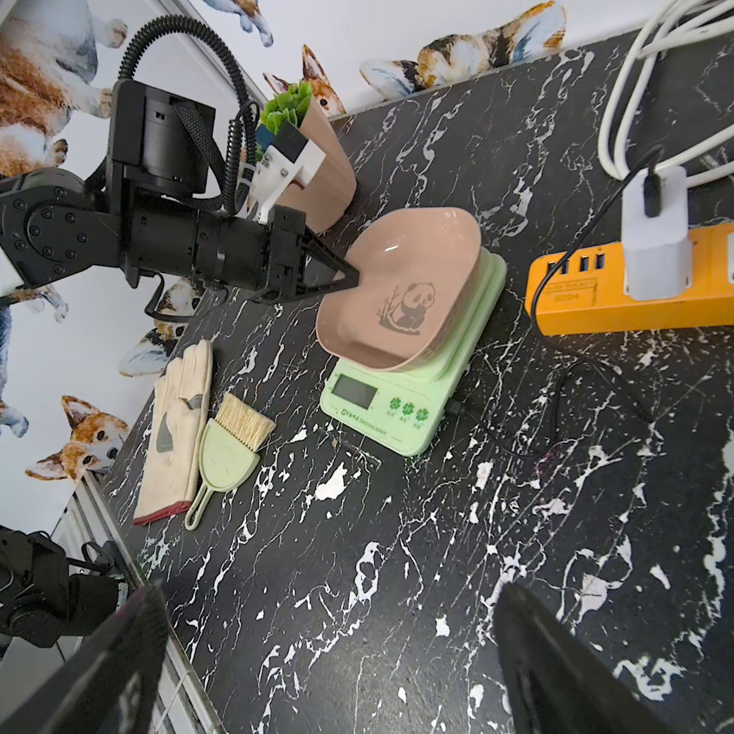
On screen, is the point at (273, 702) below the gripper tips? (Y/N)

Y

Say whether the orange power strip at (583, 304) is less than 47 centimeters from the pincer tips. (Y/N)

Y

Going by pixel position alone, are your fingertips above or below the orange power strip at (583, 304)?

below

